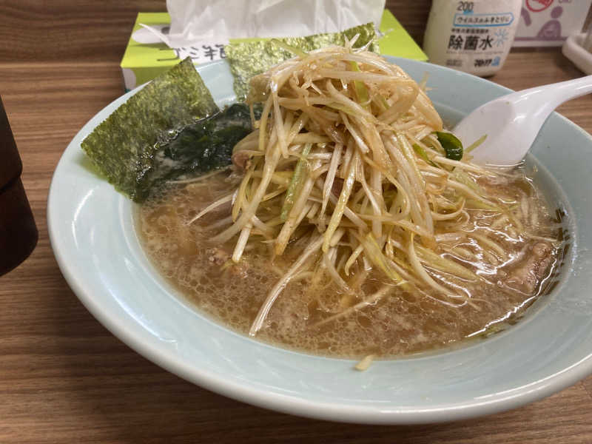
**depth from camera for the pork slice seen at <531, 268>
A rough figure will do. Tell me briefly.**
32 cm or so.

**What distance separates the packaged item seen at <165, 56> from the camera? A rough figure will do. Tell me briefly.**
45 cm.

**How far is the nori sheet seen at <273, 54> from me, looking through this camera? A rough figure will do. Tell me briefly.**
Around 43 cm.

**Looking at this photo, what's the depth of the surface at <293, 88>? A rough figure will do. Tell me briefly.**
About 32 cm.

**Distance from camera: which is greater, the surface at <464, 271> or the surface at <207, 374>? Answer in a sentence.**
The surface at <464, 271> is farther.

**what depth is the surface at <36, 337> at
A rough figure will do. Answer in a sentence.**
The surface at <36, 337> sits about 29 cm away.

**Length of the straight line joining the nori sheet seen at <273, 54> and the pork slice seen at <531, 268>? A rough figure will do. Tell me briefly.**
Approximately 21 cm.

